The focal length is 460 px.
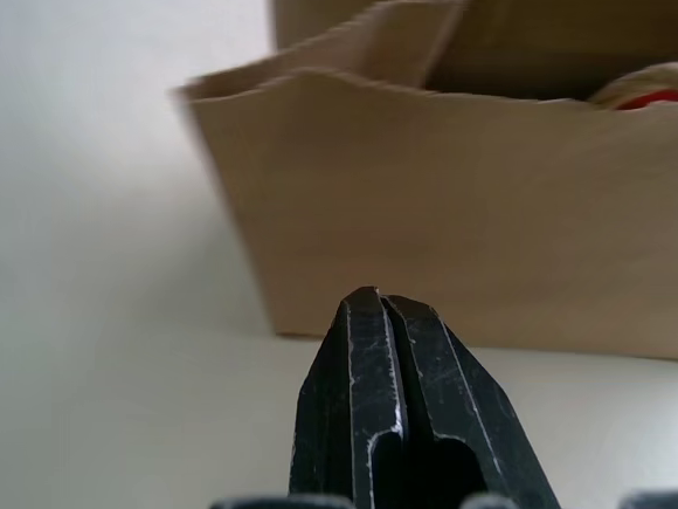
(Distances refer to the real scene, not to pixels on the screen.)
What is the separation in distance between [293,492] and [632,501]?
3.8 centimetres

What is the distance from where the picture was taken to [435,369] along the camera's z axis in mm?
65

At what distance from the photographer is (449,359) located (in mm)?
67

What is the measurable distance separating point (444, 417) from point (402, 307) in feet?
0.075

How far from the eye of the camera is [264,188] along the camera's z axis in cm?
9.2

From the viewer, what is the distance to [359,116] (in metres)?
0.078

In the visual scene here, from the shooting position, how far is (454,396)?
62 millimetres

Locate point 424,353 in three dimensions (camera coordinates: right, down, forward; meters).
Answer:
(0.013, 0.015, 0.068)

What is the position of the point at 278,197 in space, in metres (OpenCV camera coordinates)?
(-0.012, -0.012, 0.094)

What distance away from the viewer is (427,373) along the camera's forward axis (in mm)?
64

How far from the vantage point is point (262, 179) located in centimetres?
8.9

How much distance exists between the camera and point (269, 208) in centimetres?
9.6

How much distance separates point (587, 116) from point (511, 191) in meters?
0.019

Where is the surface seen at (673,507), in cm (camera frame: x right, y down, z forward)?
(3.5, 2.7, 4.8)

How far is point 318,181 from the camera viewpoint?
3.54 inches
